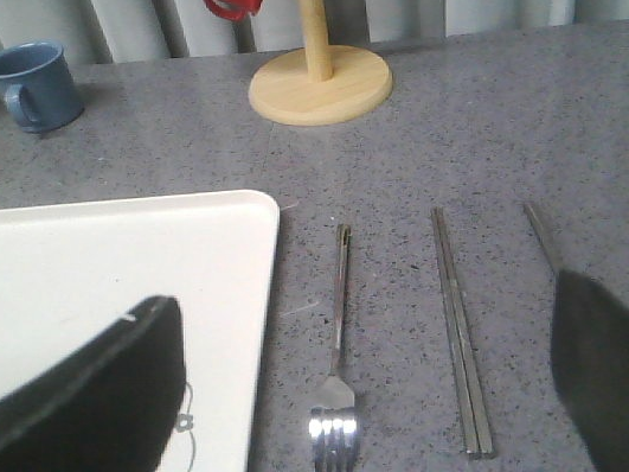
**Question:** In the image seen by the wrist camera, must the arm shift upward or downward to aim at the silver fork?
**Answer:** down

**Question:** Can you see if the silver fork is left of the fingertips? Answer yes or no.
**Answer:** yes

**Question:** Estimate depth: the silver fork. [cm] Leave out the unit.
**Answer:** 31.6

